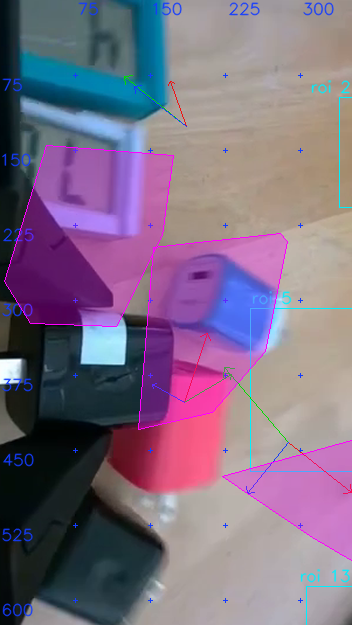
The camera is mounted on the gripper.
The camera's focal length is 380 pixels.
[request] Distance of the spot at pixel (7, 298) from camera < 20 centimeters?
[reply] yes
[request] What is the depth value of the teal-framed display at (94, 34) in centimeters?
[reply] 11.0 centimeters
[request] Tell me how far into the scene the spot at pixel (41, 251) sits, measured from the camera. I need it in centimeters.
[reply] 6.5 centimeters
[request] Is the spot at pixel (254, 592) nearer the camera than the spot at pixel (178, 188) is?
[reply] no
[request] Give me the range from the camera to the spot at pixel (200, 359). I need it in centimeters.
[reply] 16.4 centimeters
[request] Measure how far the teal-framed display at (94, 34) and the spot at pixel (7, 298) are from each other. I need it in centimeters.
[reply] 8.1 centimeters
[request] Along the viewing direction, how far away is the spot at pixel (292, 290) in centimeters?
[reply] 19.6 centimeters
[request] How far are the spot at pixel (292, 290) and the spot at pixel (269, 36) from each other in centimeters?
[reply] 11.3 centimeters
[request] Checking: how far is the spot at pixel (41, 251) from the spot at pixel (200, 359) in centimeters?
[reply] 10.9 centimeters
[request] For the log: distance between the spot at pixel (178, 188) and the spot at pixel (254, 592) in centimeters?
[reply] 21.9 centimeters
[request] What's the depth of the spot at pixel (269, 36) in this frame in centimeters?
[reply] 16.8 centimeters
